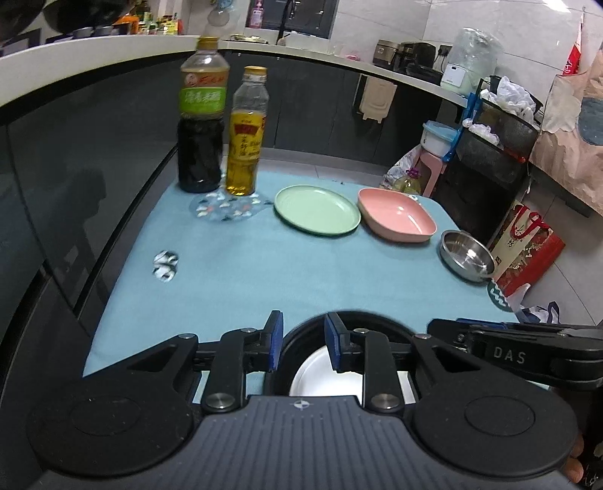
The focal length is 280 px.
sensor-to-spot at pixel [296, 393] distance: 19.7 cm
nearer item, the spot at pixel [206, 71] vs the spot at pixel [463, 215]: The spot at pixel [206, 71]
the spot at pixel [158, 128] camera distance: 64.3 cm
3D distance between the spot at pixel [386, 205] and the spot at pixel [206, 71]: 40.6 cm
